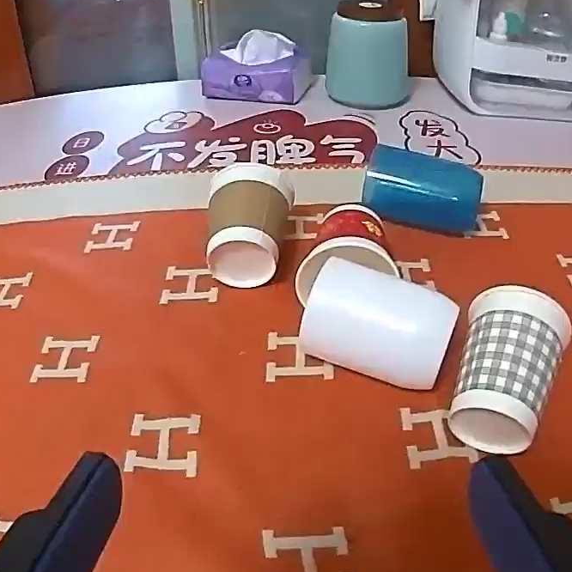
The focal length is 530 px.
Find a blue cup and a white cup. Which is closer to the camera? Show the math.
Blue cup: at (408, 187), depth ≈ 44.7 cm
White cup: at (370, 323), depth ≈ 33.2 cm
Compare the depths: 33.2 < 44.7
Answer: white cup
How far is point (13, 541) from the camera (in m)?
0.08
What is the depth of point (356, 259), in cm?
36.0
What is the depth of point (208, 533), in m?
0.28
